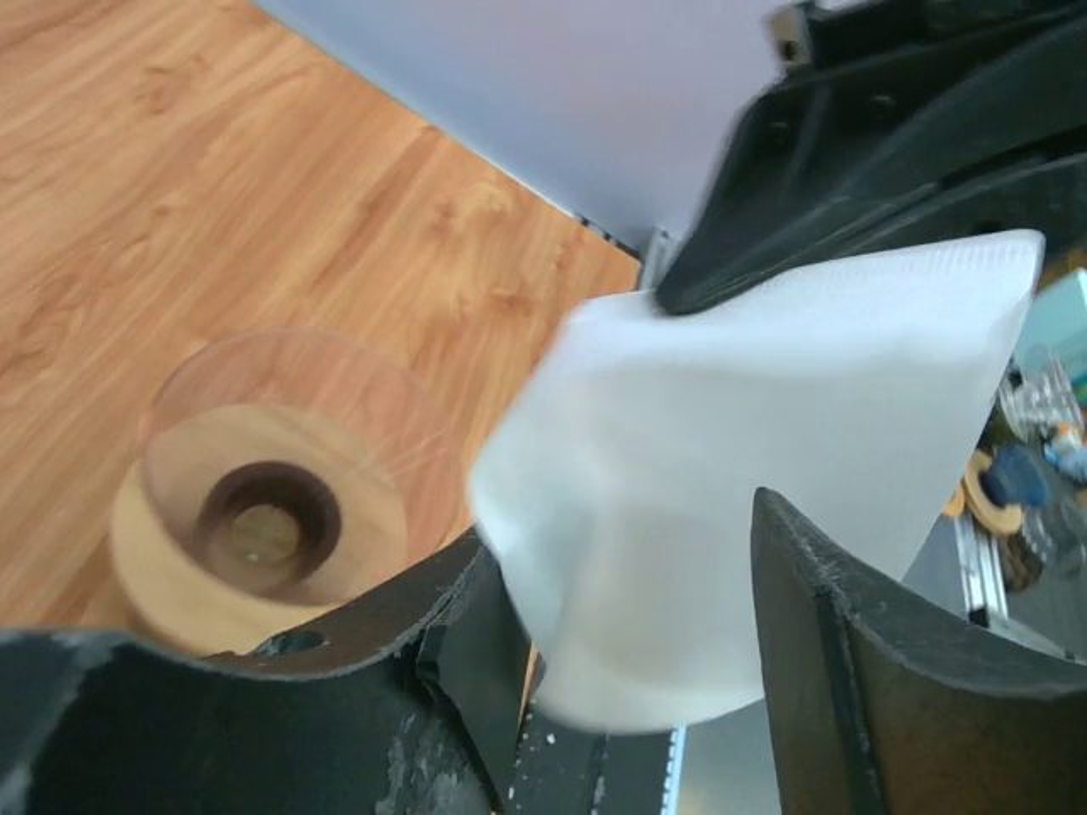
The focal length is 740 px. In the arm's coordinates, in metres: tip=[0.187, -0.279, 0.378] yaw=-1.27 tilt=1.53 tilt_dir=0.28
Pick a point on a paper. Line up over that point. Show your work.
Paper: at (811, 391)
Spot straight below the gripper: (288, 778)
Error right in the picture ≈ 0.021 m
Error up in the picture ≈ 0.018 m
Picture right, in the arm's axes = (cos(yaw), sin(yaw)) = (cos(-1.27), sin(-1.27)) = (0.296, -0.955)
Picture up, in the arm's axes = (-sin(yaw), cos(yaw)) = (0.955, 0.296)
Move = error right × picture right + error up × picture up = 0.021 × (0.296, -0.955) + 0.018 × (0.955, 0.296) = (0.023, -0.015) m
Goal = tip + move = (0.187, -0.279) + (0.023, -0.015) = (0.210, -0.294) m
Length of the move = √(0.023² + (-0.015)²) = 0.027 m
Lined up to begin with (within 0.02 m)? 0.027 ≥ 0.02, so no
